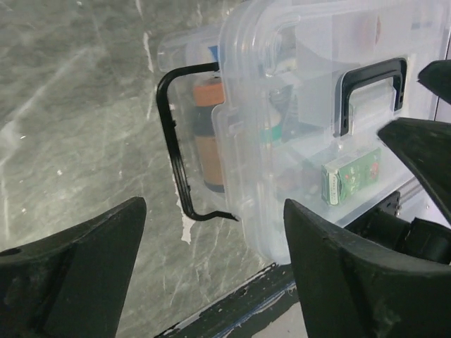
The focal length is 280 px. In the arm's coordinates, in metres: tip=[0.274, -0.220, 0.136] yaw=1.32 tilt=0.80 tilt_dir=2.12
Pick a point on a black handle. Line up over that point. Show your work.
Black handle: at (393, 68)
Going straight down, the gripper lands at: (145, 153)
Error right in the picture ~ 0.140 m
Error up in the picture ~ 0.072 m
Picture right, in the arm's axes = (cos(yaw), sin(yaw)) = (cos(1.32), sin(1.32)) = (0.248, 0.969)
Picture up, in the arm's axes = (-sin(yaw), cos(yaw)) = (-0.969, 0.248)
Move = error right * picture right + error up * picture up = 0.140 * (0.248, 0.969) + 0.072 * (-0.969, 0.248) = (-0.035, 0.154) m
Target = tip + move = (0.274, -0.220) + (-0.035, 0.154) = (0.239, -0.066) m
Length of the move = sqrt((-0.035)**2 + 0.154**2) = 0.158 m
Lined up before the move (within 0.02 m)? 0.158 >= 0.02, so no
